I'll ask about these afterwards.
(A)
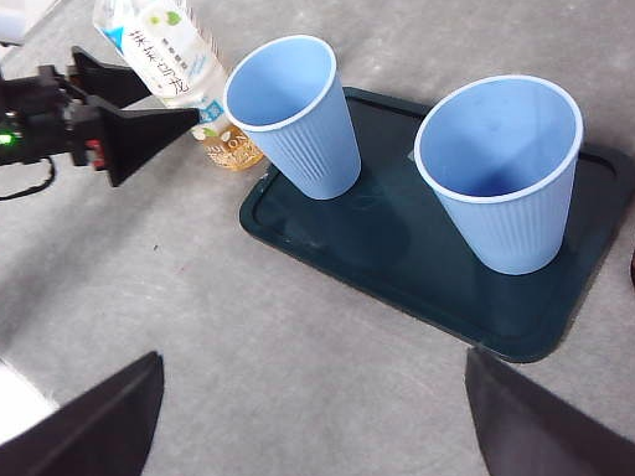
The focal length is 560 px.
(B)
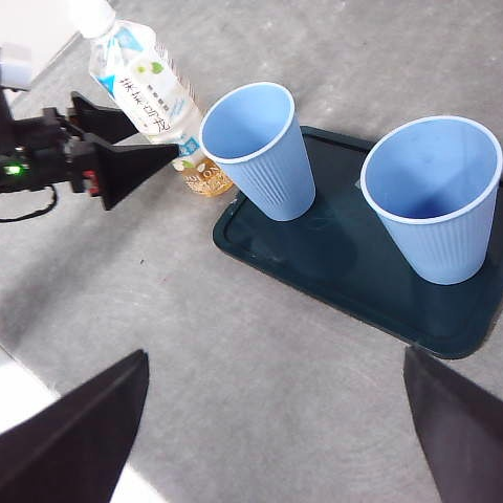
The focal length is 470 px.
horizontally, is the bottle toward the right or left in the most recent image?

left

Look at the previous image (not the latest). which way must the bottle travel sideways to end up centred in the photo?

right

